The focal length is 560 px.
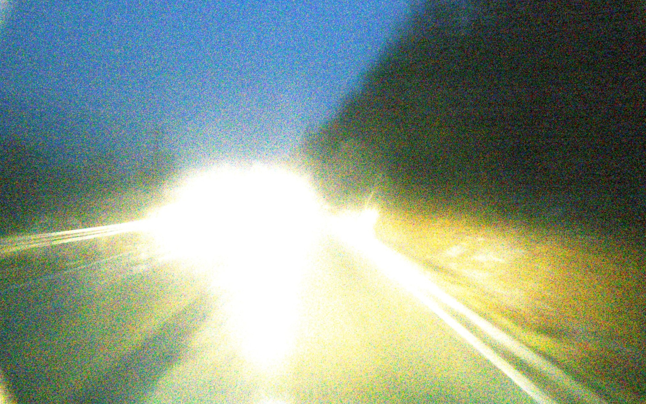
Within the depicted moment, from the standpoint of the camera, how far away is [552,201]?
43.8 ft

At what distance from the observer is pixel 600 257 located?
8234mm

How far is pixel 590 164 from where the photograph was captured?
12.9 m

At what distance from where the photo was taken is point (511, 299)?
8471mm

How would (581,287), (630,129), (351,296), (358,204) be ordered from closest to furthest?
(581,287) → (351,296) → (630,129) → (358,204)

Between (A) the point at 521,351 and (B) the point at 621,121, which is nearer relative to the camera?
(A) the point at 521,351

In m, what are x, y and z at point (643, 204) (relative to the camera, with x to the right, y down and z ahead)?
(4.99, 0.04, 8.72)

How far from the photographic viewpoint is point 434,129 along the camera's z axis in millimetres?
28010

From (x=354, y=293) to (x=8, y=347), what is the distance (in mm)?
5296

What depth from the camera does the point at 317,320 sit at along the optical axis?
7.17 metres

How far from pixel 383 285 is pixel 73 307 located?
5225mm

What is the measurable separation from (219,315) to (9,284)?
521cm

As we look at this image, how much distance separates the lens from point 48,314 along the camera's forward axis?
740cm

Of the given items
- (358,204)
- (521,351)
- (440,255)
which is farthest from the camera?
(358,204)

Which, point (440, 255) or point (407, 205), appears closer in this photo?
point (440, 255)

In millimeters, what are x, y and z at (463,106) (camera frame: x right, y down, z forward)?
(6359, -4127, 25364)

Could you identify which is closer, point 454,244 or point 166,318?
point 166,318

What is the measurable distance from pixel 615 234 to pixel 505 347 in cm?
374

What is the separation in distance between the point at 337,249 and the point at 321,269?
507cm

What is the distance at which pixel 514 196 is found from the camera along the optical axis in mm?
16027

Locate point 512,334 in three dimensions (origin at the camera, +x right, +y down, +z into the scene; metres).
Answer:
(2.14, 1.42, 6.32)

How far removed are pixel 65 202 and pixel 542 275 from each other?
232 feet

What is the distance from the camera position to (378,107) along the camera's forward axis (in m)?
36.9
